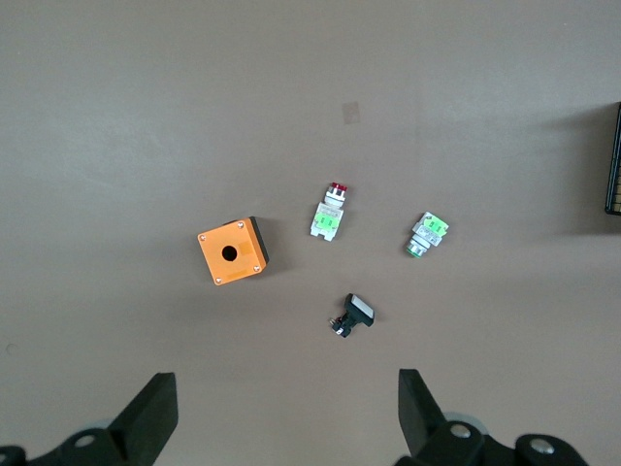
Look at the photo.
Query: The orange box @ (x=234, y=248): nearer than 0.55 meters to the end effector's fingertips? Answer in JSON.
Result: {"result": true}
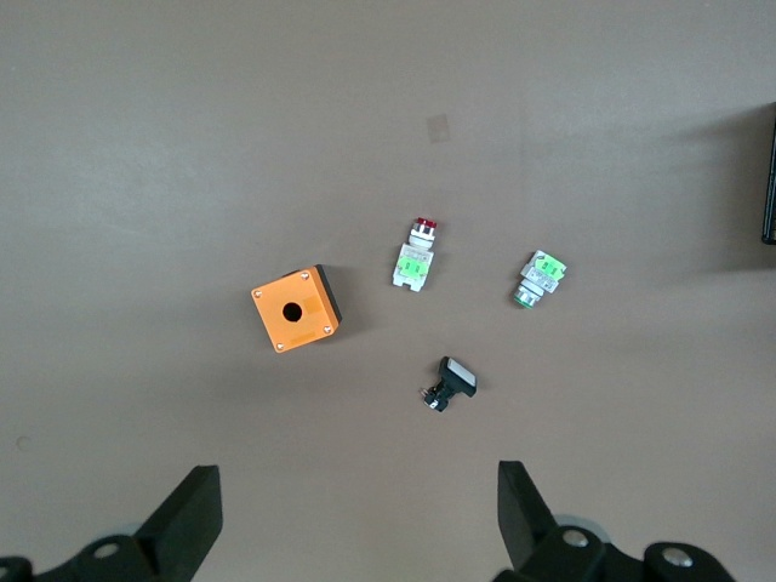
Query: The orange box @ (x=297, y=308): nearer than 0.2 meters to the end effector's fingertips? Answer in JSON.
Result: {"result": false}
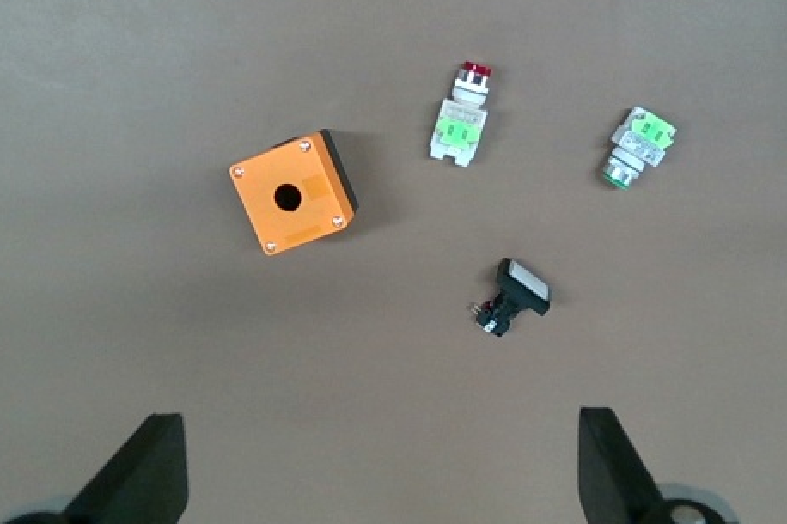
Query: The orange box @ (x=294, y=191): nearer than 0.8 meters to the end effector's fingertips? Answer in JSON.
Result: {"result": true}
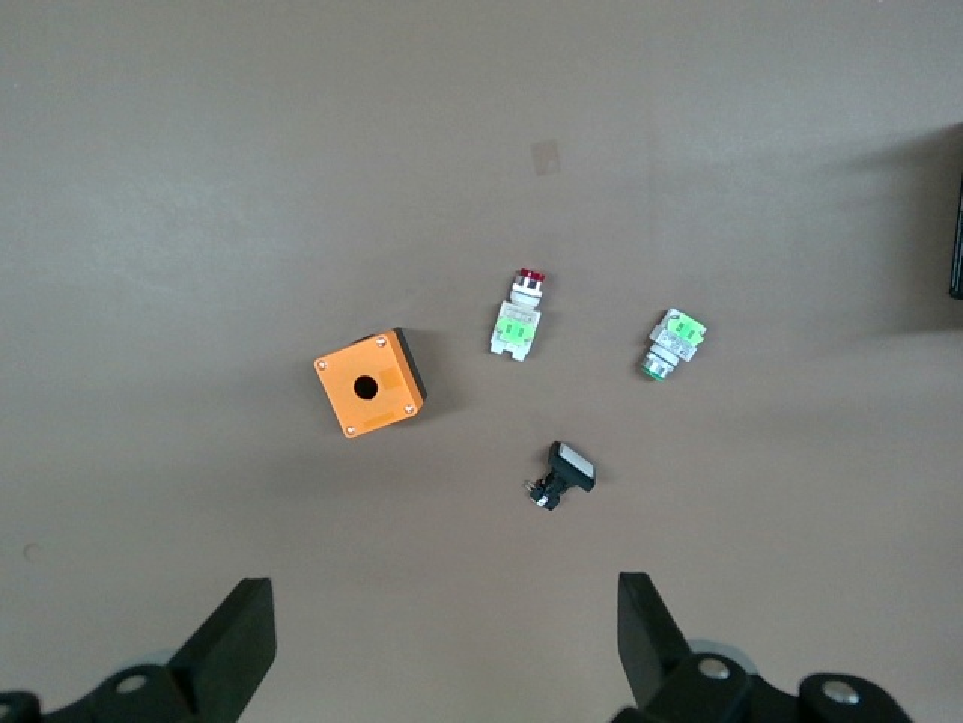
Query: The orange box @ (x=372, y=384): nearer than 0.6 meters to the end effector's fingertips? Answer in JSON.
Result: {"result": true}
